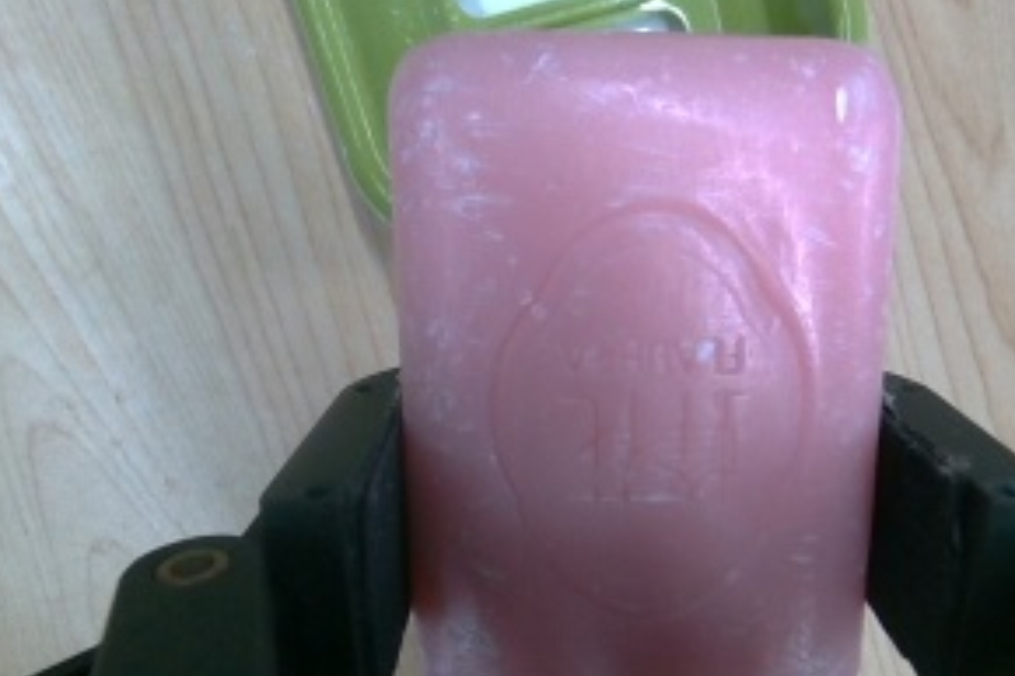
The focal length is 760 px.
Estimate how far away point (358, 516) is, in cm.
6.6
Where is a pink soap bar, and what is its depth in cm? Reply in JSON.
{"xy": [642, 176], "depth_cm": 6.6}
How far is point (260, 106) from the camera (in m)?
0.156
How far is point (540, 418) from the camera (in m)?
0.070
